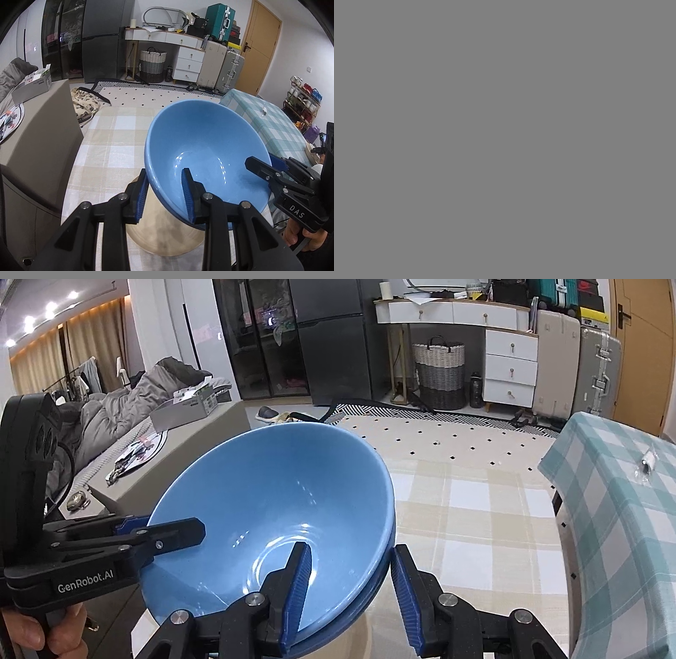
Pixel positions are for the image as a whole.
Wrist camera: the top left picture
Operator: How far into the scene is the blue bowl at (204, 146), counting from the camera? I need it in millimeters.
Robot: 194
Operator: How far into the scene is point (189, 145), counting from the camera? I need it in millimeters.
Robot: 186
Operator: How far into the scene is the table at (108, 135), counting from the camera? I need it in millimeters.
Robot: 382
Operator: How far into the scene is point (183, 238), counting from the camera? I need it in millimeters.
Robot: 199
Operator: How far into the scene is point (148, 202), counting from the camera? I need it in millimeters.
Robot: 253
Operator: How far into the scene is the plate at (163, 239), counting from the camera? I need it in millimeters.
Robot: 191
